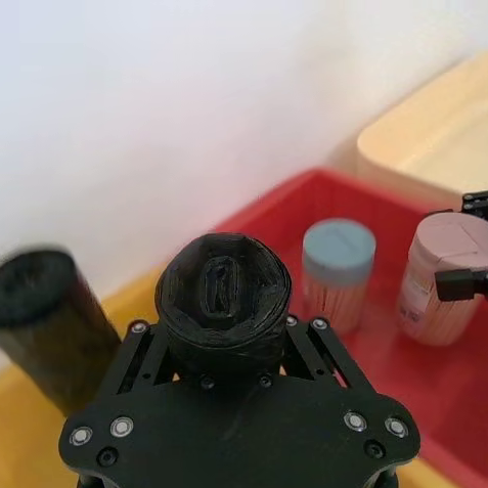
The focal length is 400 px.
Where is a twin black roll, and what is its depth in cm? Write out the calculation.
Position in the image: (223, 291)
Endpoints: (223, 233), (223, 378)
Apparent span = 378 − 233 = 145 px
Real span ≈ 4.5 cm
Depth = focal length × real span / apparent span = 400 × 4.5 / 145 = 12.4 cm
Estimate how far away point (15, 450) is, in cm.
26.3
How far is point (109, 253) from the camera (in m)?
0.281
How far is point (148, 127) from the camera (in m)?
0.265
